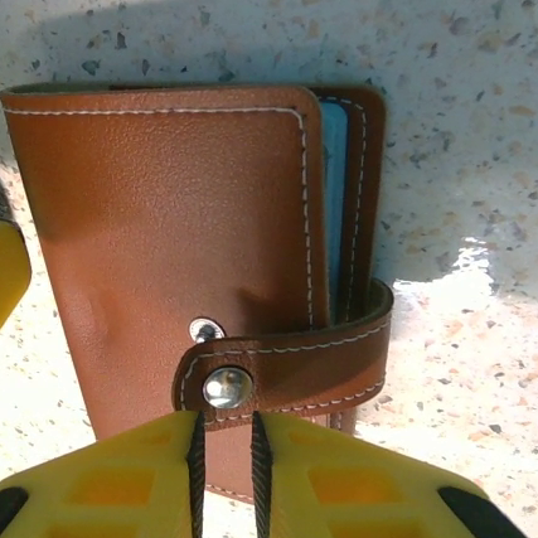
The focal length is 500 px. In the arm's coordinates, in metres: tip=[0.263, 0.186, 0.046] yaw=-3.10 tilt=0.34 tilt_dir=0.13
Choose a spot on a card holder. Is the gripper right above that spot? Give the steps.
Card holder: at (169, 233)
Where the gripper would land: (234, 422)
Offset right in the picture ~ -0.019 m
Offset up in the picture ~ 0.032 m
Picture right, in the arm's axes = (cos(yaw), sin(yaw)) = (cos(-3.10), sin(-3.10)) = (-0.999, -0.042)
Picture up, in the arm's axes = (-sin(yaw), cos(yaw)) = (0.042, -0.999)
Move = offset right * picture right + offset up * picture up = -0.019 * (-0.999, -0.042) + 0.032 * (0.042, -0.999) = (0.020, -0.031) m
New position = tip + move = (0.263, 0.186) + (0.020, -0.031) = (0.283, 0.155) m
Length of the move = sqrt(0.020**2 + (-0.031)**2) = 0.037 m
Lined up (within 0.02 m)? 0.037 >= 0.02, so no
